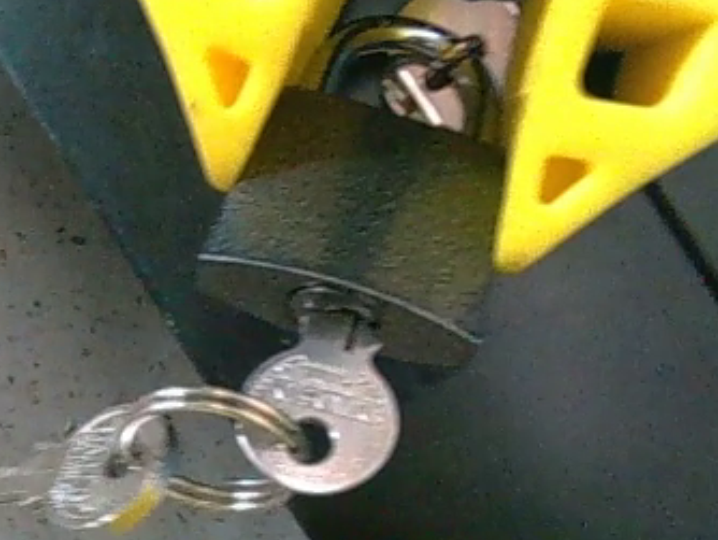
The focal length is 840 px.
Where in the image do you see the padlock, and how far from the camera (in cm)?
(360, 226), 9.4 cm

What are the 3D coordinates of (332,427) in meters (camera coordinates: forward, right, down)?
(0.095, -0.003, 0.018)

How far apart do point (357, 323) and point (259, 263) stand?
14 mm

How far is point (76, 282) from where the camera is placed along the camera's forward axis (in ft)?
0.83

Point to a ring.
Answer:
(209, 444)

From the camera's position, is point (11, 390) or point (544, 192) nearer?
point (544, 192)

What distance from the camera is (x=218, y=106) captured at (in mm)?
93

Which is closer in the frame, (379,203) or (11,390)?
(379,203)

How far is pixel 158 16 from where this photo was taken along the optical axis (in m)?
0.09

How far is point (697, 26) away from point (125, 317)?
0.689ft

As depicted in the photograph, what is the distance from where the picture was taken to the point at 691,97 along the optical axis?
86mm

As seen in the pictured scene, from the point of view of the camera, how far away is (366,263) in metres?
0.09

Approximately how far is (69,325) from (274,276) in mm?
170

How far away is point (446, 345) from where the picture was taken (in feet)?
0.31

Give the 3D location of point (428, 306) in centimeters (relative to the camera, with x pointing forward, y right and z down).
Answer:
(9.2, 0.7, 0.4)

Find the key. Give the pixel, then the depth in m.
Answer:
(327,409), 0.095 m

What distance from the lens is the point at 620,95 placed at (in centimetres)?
9.5

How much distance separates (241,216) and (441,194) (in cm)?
2.3

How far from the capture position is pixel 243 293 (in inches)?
3.86
